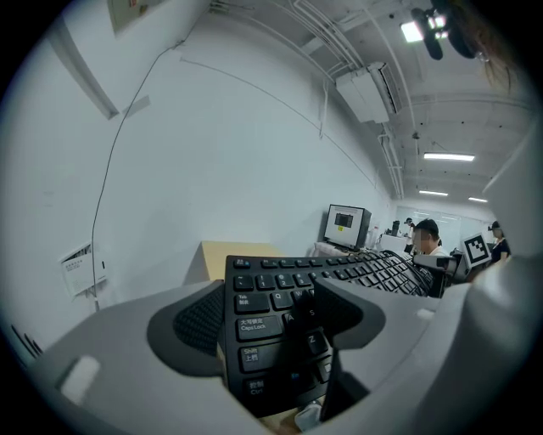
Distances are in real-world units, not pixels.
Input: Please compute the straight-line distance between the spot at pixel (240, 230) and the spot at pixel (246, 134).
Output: 10.3 inches
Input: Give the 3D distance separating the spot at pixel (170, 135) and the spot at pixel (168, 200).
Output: 6.5 inches
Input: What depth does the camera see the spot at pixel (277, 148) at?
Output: 12.8 inches
